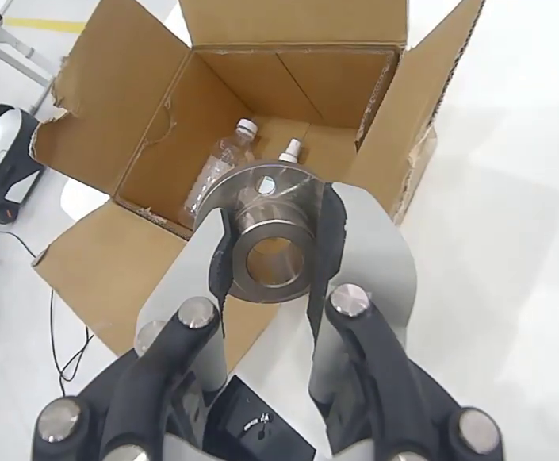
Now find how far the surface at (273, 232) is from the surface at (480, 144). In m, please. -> Around 0.39 m.
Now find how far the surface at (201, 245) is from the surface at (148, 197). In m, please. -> Around 0.44 m.
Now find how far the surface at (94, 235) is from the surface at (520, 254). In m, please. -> Around 0.46 m.
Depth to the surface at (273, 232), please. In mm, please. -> It's 123 mm away.
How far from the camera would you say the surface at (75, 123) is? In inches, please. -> Somewhere near 17 in.
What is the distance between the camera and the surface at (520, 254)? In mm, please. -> Around 371 mm.
